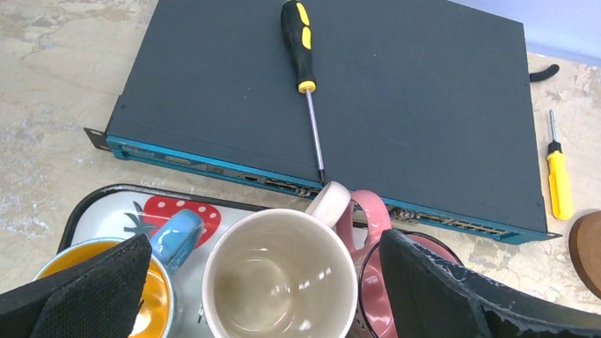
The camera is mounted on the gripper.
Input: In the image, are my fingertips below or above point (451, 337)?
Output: above
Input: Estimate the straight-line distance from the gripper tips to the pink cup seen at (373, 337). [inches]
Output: 5.1
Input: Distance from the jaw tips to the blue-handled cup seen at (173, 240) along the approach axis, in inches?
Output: 2.2
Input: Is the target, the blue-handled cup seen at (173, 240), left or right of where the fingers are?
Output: left
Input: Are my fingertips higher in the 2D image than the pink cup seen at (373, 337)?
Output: yes
